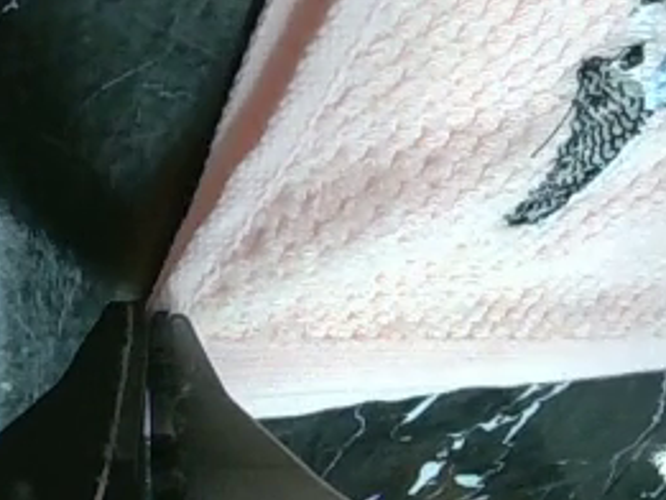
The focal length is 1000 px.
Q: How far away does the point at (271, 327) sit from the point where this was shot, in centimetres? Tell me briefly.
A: Roughly 17.4 centimeters from the viewpoint.
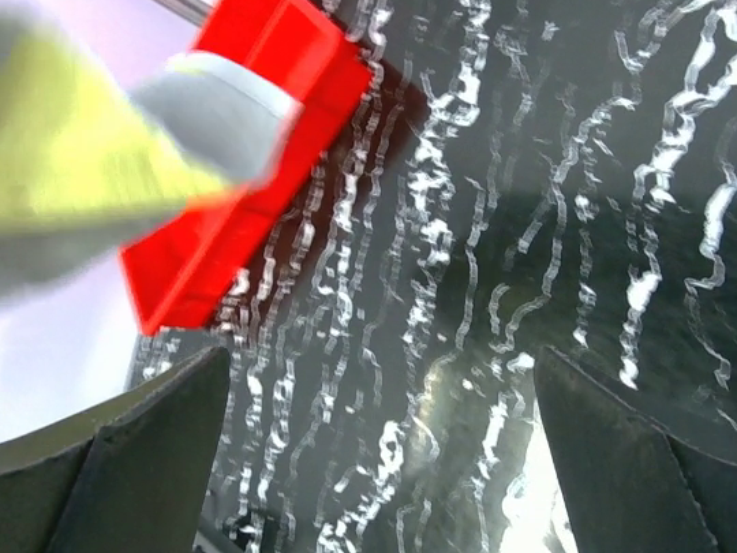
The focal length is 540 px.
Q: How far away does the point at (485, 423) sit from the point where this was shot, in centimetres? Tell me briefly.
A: Roughly 42.4 centimeters from the viewpoint.
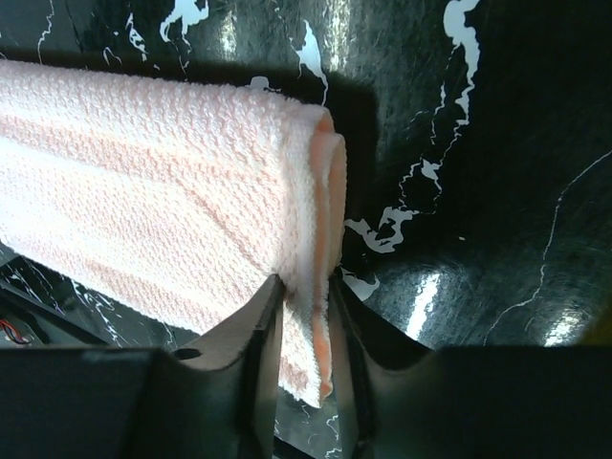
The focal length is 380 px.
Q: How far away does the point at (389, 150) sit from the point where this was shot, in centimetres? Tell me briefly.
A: Roughly 10.6 centimeters from the viewpoint.
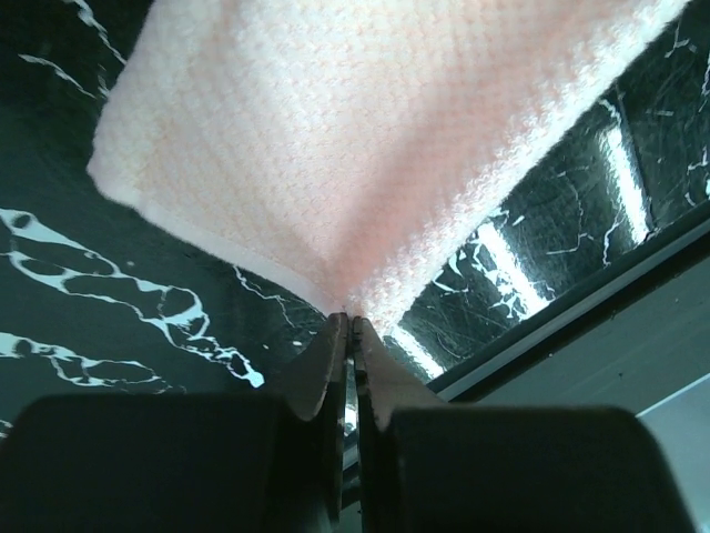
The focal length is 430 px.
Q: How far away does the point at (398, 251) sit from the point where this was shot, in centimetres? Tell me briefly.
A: Roughly 15.5 centimeters from the viewpoint.
